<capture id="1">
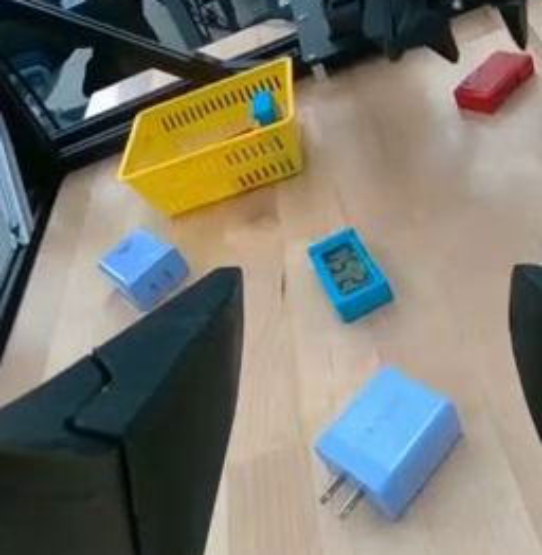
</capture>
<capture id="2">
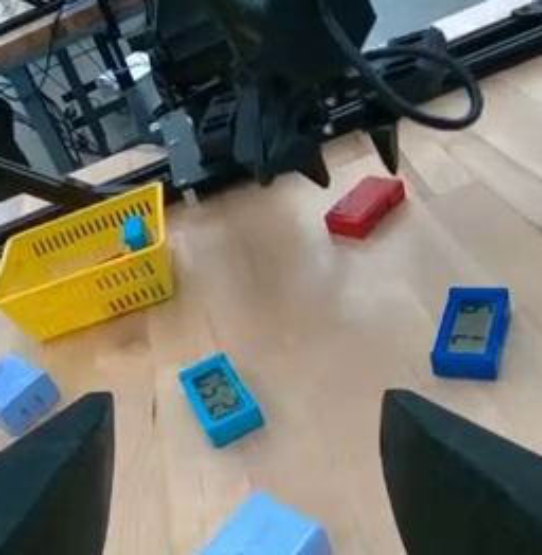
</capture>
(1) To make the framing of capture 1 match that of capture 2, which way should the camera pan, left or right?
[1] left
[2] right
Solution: 2
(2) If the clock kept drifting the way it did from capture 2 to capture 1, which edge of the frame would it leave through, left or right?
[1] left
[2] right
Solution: 2
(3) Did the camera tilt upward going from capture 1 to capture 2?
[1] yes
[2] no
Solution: 1
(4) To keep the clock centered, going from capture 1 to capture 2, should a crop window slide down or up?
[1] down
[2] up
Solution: 1
